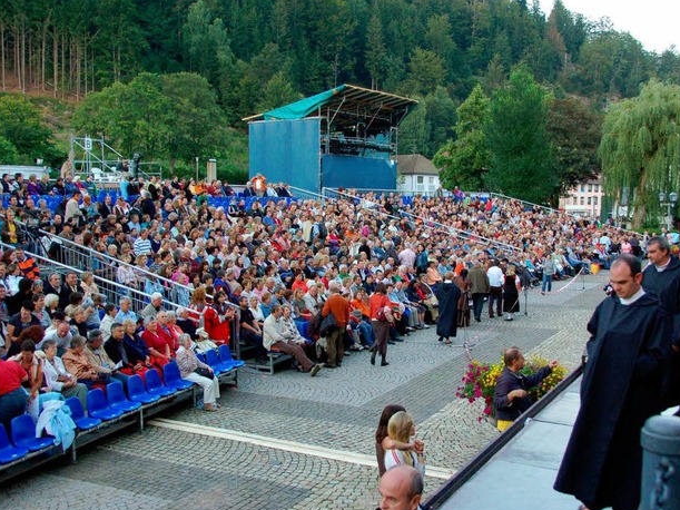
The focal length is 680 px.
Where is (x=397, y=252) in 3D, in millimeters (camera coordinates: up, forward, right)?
(93, 22812, 1945)

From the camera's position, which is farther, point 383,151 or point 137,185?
point 383,151

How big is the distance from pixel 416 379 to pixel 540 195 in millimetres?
38896

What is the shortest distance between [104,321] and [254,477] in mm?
4264

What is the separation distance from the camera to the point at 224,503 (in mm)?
7272

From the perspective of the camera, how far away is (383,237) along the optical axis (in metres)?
24.4

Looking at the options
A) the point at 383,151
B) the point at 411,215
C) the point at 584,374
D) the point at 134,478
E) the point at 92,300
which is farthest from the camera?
the point at 383,151

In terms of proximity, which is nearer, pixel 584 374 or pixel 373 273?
pixel 584 374

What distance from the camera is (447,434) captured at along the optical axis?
9.51 meters

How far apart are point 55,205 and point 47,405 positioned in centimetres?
1078

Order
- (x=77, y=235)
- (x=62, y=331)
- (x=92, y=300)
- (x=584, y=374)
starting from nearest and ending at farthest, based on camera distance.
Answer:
1. (x=584, y=374)
2. (x=62, y=331)
3. (x=92, y=300)
4. (x=77, y=235)

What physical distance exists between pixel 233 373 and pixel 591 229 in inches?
1214

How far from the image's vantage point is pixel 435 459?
8.57 metres

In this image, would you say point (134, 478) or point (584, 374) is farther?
point (134, 478)

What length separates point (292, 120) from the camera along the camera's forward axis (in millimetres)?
33732

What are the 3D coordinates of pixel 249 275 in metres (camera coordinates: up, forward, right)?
(-0.44, 14.65, -1.94)

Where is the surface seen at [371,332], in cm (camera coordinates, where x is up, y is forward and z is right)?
(-177, 1554, 71)

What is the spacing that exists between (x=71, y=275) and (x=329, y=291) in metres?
5.27

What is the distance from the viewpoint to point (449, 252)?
23.5 metres

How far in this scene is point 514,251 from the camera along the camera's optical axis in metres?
29.1

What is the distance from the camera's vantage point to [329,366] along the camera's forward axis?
1350 centimetres

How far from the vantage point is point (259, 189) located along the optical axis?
1036 inches

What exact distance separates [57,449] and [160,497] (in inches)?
62.3
